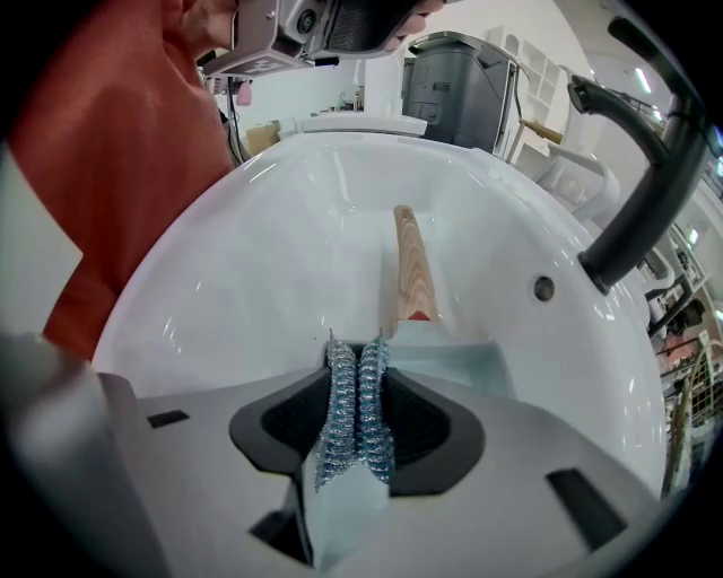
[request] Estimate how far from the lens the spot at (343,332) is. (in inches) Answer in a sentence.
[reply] Looking through the camera, the spot at (343,332) is about 6.3 inches away.
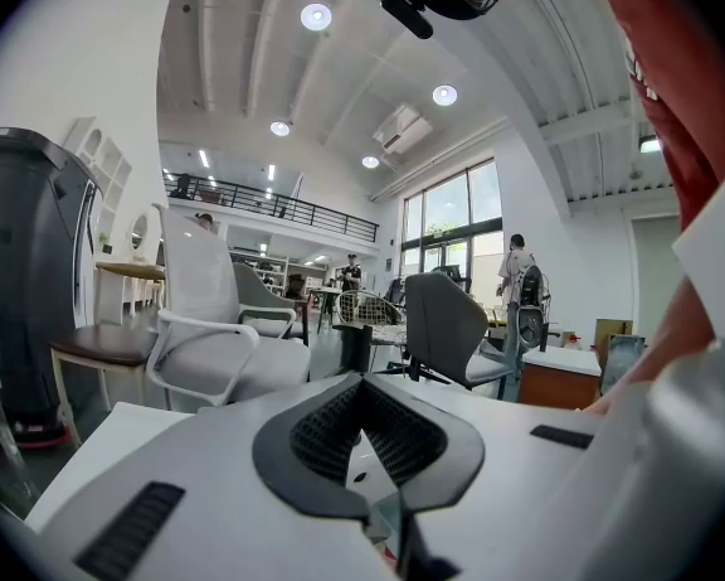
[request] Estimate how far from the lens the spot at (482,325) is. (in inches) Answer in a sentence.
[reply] Looking through the camera, the spot at (482,325) is about 23.4 inches away.
